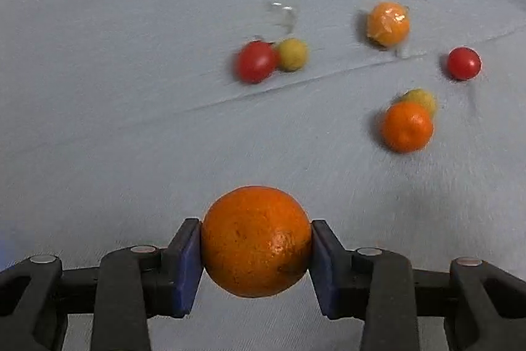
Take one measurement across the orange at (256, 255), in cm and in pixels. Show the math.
Physical size ≈ 3.4 cm
Endpoints: (256, 185), (256, 297)
Size in the image = 297 - 185 = 112 px
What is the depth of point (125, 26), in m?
0.366
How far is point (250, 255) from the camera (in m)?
0.125
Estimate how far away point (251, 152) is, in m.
0.321
